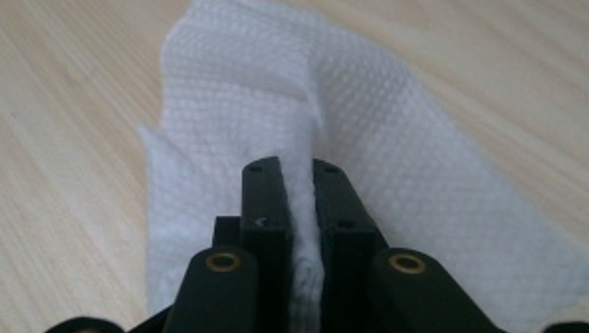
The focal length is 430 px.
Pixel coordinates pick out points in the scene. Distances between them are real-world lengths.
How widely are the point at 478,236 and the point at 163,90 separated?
0.331 ft

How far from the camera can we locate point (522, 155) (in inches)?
5.21

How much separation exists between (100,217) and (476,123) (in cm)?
11.7

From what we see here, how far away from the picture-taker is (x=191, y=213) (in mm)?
109

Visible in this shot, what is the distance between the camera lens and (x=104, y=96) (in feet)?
0.476

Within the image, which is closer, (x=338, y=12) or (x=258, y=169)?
(x=258, y=169)

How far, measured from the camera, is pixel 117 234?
0.409 feet

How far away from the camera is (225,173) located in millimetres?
118

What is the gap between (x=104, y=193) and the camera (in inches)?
5.13

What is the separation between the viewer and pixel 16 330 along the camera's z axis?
114 mm

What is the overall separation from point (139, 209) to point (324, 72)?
6.8cm

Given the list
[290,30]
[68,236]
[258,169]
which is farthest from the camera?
[290,30]

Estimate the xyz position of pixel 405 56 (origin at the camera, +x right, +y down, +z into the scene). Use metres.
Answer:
(0.035, -0.035, 0.143)

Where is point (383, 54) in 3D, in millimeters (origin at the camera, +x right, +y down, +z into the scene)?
(27, -34, 136)

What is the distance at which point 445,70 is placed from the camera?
0.145 meters

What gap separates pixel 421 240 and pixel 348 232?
0.035m

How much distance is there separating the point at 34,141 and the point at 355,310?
12.1cm

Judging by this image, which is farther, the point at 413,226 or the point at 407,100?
the point at 407,100

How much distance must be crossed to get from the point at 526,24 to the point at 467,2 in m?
0.020

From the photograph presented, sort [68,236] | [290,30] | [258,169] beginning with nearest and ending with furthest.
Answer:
[258,169] → [68,236] → [290,30]

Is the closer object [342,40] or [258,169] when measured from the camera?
[258,169]

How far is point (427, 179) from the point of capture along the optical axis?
11.7cm

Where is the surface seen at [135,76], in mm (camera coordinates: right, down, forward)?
(-57, -32, 148)
